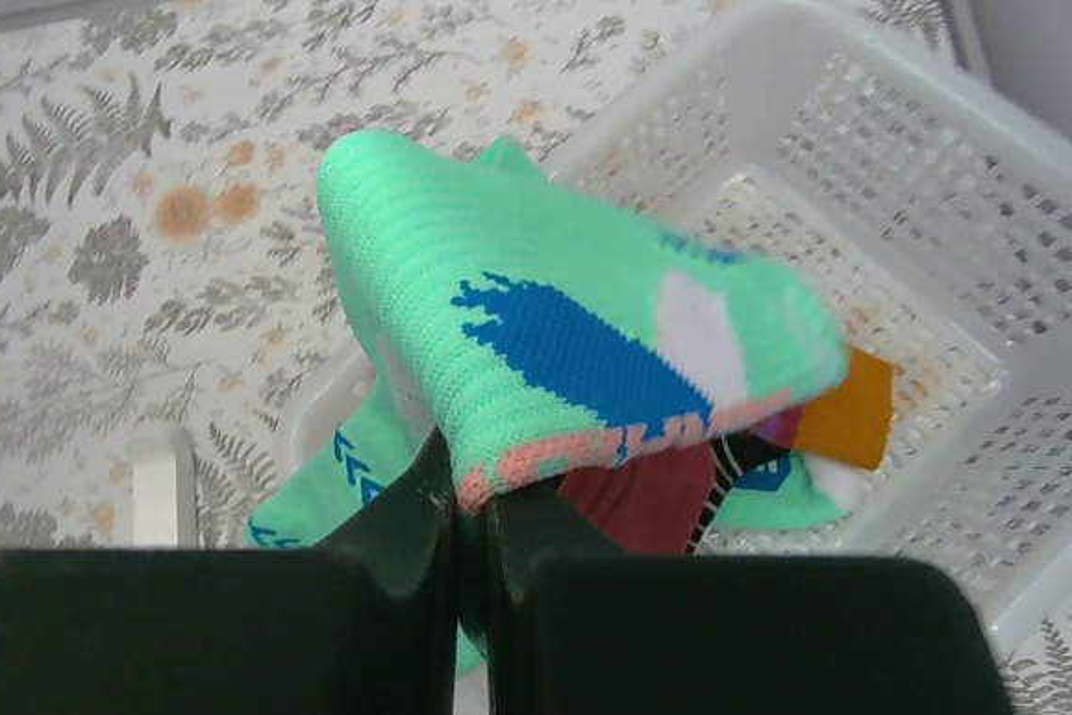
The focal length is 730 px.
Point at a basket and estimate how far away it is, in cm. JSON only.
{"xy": [802, 136], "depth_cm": 39.7}
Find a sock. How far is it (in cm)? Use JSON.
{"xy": [489, 306], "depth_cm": 12.4}
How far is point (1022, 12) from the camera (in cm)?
43.7
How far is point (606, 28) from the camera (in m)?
0.48
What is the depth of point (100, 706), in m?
0.03
